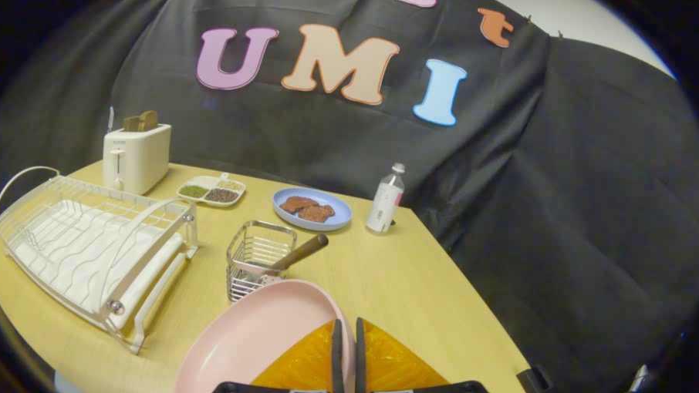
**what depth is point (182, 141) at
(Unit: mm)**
786 millimeters

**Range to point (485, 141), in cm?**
89.6 centimeters

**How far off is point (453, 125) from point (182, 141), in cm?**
101.7 centimeters

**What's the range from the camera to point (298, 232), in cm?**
55.3 centimeters

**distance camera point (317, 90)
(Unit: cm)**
78.7 centimeters

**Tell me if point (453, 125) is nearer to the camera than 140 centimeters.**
yep

